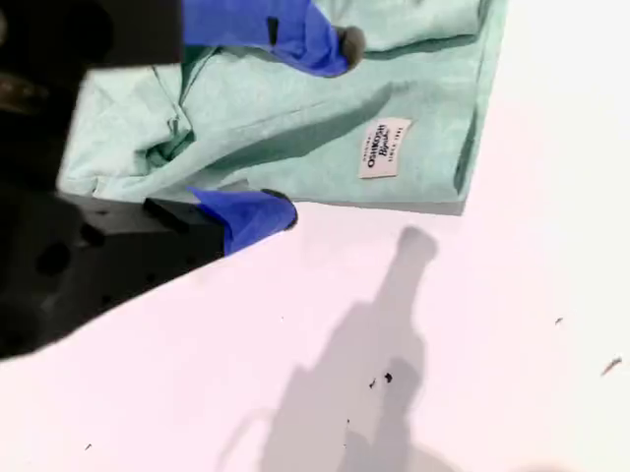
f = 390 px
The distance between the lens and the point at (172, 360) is 8 inches.
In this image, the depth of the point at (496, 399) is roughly 5 inches.
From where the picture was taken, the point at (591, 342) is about 5 inches away.
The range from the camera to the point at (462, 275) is 5 inches.
